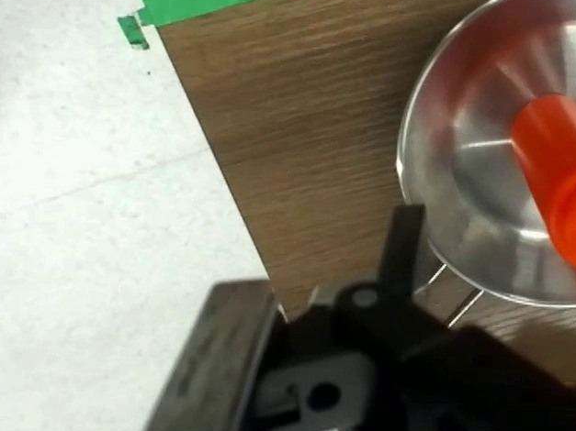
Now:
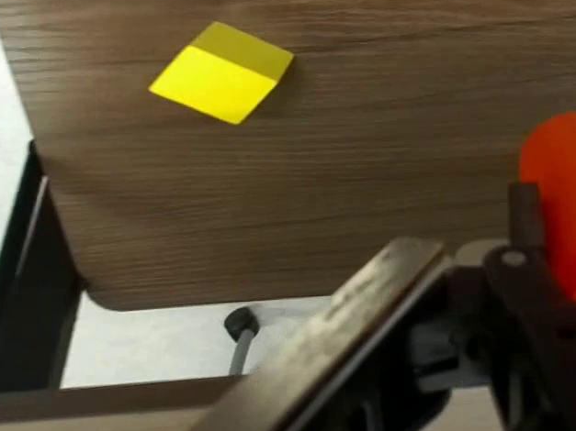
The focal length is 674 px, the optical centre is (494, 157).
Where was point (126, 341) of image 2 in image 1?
out of view
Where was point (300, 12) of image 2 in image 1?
out of view
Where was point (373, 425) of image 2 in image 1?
on the gripper
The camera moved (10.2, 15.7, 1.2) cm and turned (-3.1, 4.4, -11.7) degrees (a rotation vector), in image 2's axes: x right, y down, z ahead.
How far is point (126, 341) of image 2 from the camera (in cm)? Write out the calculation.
Same point in image 1: out of view, so can't triangulate
Depth ≈ 127.4 cm
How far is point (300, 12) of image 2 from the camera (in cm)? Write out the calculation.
Same point in image 1: out of view, so can't triangulate
Depth ≈ 32.7 cm
